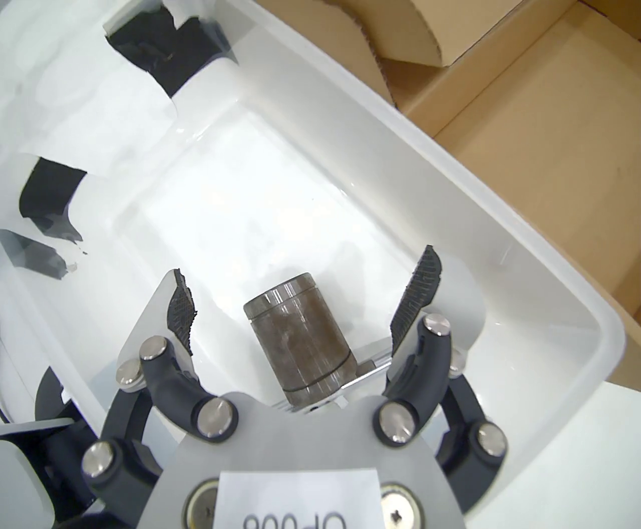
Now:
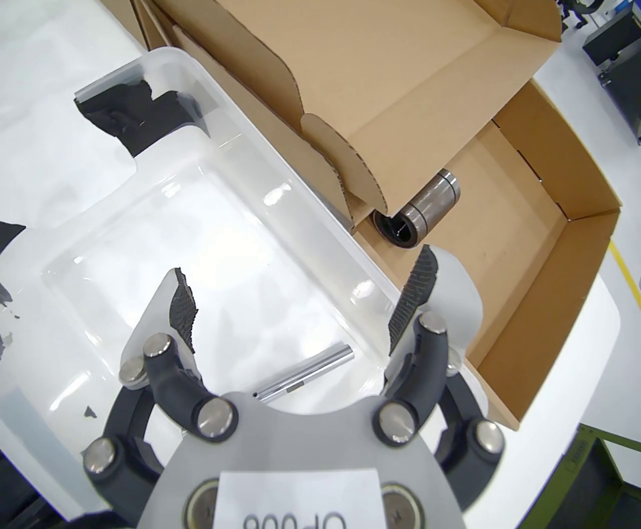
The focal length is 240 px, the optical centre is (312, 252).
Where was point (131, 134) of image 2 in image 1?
[163, 69]
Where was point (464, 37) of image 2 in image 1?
out of view
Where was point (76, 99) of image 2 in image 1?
[106, 33]
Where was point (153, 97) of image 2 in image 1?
[176, 25]
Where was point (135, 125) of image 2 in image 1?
[164, 59]
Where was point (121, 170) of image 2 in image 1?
[171, 124]
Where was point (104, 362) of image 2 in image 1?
hidden
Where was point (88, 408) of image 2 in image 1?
hidden
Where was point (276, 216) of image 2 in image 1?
[316, 146]
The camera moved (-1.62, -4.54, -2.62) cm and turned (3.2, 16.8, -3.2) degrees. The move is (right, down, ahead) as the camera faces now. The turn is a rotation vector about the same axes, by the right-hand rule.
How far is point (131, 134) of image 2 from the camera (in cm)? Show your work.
Same point in image 1: (163, 69)
Lens distortion: too large to triangulate
Depth by eye ≈ 14.8 cm
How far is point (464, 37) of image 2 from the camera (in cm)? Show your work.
Same point in image 1: out of view, so can't triangulate
Depth by eye ≈ 22.4 cm
